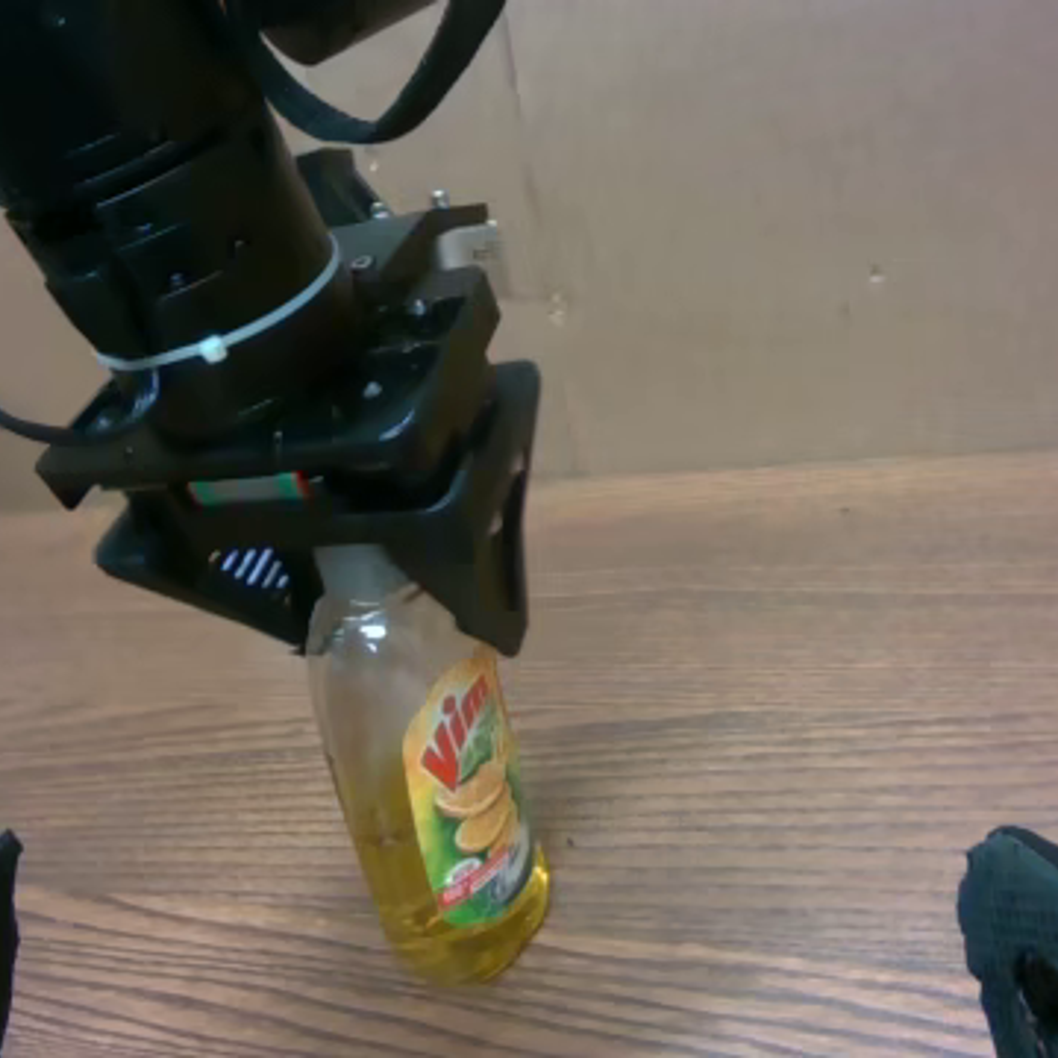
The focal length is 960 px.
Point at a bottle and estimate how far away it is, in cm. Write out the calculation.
Position in the image: (407, 686)
Edge pixels: (332, 781), (510, 738)
Apparent size = sqrt((510 - 332)^2 + (781 - 738)^2) = 183 px
Physical size: about 5.3 cm
Distance from the camera = focal length * physical size / apparent size = 960 * 5.3 / 183 = 27.8 cm
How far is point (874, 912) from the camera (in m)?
0.299
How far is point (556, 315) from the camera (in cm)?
60.7
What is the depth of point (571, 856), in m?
0.343
